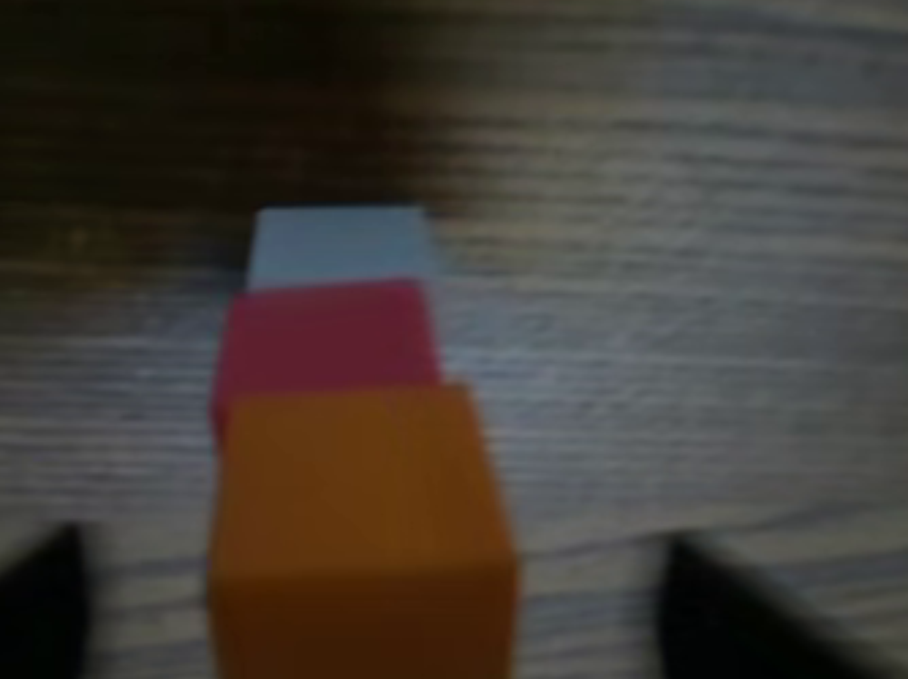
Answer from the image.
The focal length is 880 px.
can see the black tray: Nope.
move to the red cube at pixel (324, 343) in tool frame (centimeters; count right and up and forward as positive): (-1, +2, +2)
orange cube position in the image: (354, 501)
